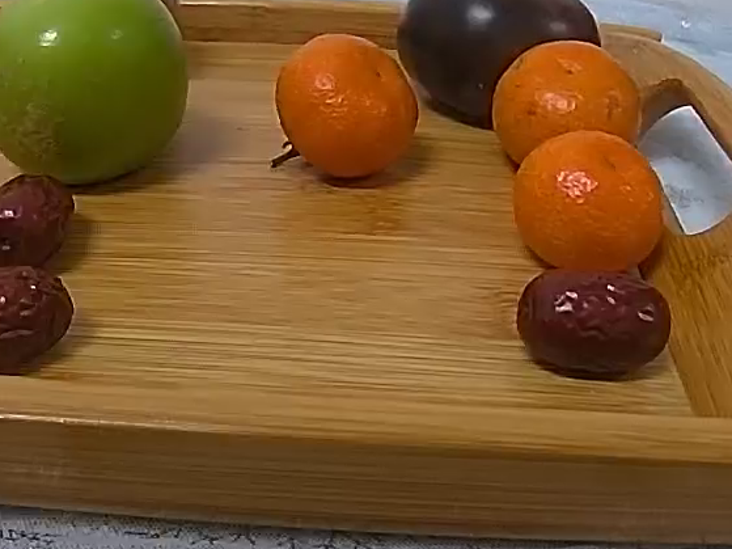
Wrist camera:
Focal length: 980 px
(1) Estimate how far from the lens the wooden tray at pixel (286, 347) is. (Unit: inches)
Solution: Somewhere near 7.9 inches.
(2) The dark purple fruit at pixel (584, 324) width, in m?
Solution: Something like 0.021 metres.
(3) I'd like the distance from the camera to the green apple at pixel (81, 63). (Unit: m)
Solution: Estimated at 0.227 metres.
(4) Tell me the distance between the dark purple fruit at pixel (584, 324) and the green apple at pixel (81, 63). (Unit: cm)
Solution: I get 13.7 centimetres.
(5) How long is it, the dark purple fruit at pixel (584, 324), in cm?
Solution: Around 3.1 centimetres, longest side.
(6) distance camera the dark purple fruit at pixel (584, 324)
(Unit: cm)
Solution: The camera is 19.0 centimetres from the dark purple fruit at pixel (584, 324).
